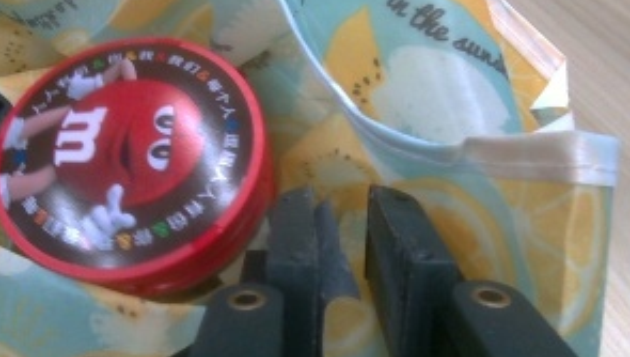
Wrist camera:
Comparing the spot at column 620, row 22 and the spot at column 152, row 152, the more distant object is the spot at column 620, row 22.
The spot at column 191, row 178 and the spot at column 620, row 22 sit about 216 millimetres from each other.
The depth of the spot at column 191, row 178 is 101 millimetres.
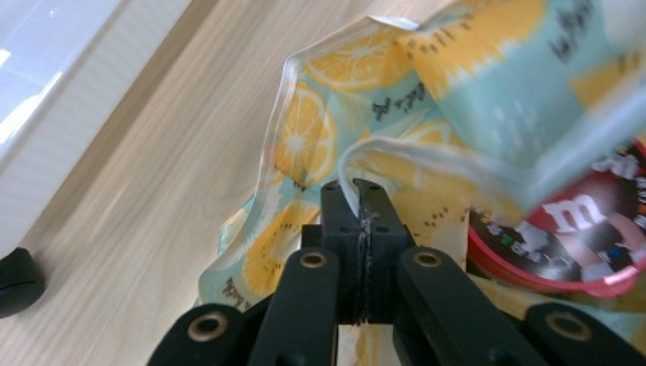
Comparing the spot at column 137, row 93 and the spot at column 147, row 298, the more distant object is the spot at column 137, row 93.
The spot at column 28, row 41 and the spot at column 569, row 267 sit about 330 millimetres from each other.
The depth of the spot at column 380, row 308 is 80 millimetres.
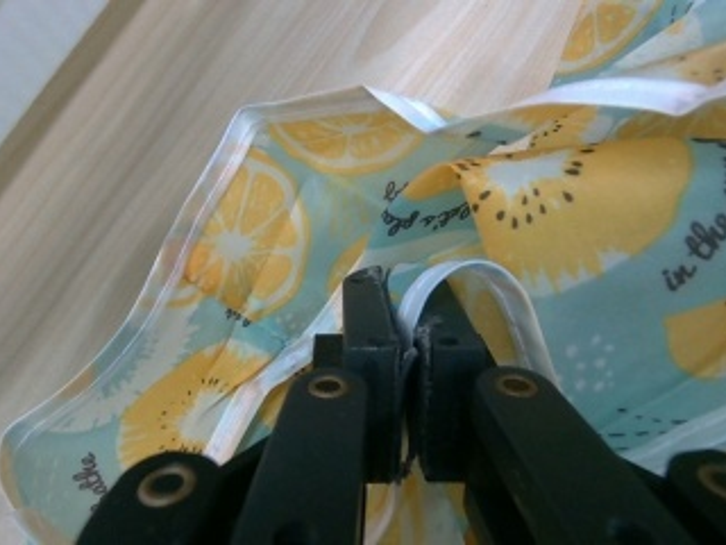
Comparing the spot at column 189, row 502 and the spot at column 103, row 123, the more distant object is the spot at column 103, row 123.
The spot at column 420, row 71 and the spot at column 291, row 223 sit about 92 millimetres from each other.
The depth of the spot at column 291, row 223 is 195 millimetres.
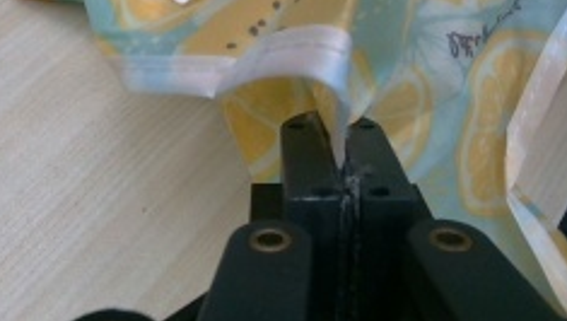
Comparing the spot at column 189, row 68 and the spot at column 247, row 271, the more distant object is the spot at column 189, row 68.
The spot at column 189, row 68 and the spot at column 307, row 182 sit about 71 millimetres from each other.
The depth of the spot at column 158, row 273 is 179 millimetres.
